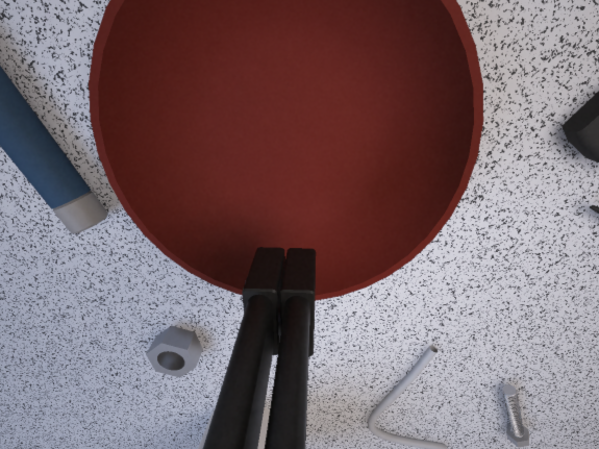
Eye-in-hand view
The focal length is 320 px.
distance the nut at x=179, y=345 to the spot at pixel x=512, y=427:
22.4 centimeters
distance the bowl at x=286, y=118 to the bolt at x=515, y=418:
23.5 centimeters
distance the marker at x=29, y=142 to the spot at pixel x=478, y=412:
29.7 centimeters
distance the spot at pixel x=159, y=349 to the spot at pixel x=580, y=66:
23.8 centimeters
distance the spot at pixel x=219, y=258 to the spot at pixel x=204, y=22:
9.1 centimeters
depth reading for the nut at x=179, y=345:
18.2 centimeters
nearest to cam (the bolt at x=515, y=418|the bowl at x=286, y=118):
The bowl
